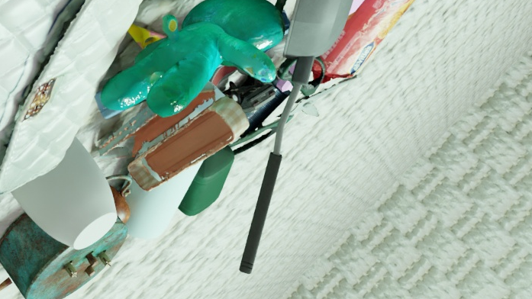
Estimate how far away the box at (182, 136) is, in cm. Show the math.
Edges: (127, 169), (240, 106)
Physical span across the view ≈ 11.5 cm
Span in pixels = √((240 - 127)² + (169 - 106)²) = 129 px
Focal length ≈ 700 px
Depth = focal length × physical span / span in pixels = 700 × 11.5 / 129 = 62.4 cm
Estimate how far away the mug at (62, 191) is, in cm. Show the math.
Edges: (47, 172), (102, 237)
Physical span across the view ≈ 7.3 cm
Span in pixels = √((102 - 47)² + (237 - 172)²) = 85 px
Depth = focal length × physical span / span in pixels = 700 × 7.3 / 85 = 60.1 cm
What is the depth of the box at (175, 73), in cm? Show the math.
Edges: (99, 111), (268, 55)
Physical span across the view ≈ 16.1 cm
Span in pixels = √((268 - 99)² + (111 - 55)²) = 178 px
Depth = focal length × physical span / span in pixels = 700 × 16.1 / 178 = 63.3 cm
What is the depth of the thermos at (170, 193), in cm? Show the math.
Edges: (199, 94), (153, 238)
Physical span across the view ≈ 15.7 cm
Span in pixels = √((199 - 153)² + (238 - 94)²) = 151 px
Depth = focal length × physical span / span in pixels = 700 × 15.7 / 151 = 72.8 cm
